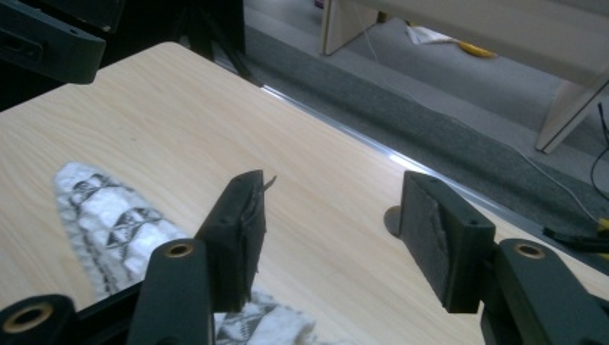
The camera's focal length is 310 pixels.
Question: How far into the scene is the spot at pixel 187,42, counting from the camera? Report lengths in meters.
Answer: Estimated at 1.540 meters.

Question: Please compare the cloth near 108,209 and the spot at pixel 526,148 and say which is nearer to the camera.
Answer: It looks like the cloth near 108,209 is nearer.

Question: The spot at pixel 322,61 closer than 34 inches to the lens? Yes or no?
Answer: No

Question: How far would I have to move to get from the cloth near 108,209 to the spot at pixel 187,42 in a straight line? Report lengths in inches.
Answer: roughly 63.8 inches

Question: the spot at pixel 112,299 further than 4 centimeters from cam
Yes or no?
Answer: Yes

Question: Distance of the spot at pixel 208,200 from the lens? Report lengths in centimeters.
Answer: Approximately 38.0 centimeters.

